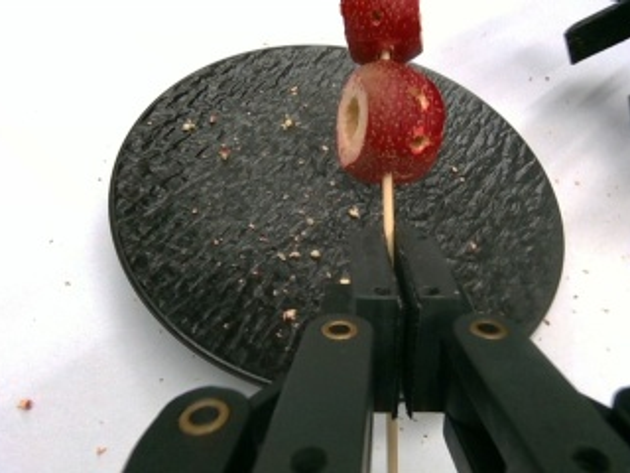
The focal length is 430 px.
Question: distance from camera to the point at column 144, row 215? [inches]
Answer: 7.1

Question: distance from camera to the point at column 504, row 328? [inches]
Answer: 2.7

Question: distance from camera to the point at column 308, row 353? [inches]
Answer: 2.6

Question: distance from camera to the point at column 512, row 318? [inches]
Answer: 6.6

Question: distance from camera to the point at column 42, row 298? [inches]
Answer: 6.9

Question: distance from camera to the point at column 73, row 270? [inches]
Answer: 7.3

